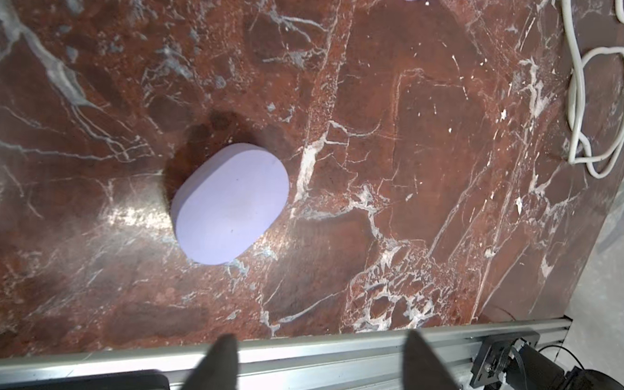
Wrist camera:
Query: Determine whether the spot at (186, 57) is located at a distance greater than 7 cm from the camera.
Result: yep
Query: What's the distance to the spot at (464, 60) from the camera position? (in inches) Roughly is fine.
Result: 10 in
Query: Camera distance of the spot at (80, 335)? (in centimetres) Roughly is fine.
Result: 16 cm
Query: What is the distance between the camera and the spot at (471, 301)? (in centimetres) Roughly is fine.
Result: 38 cm
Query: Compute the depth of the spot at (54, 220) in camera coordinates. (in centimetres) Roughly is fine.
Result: 14 cm
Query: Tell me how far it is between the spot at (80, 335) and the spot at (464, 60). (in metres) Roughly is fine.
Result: 0.30 m
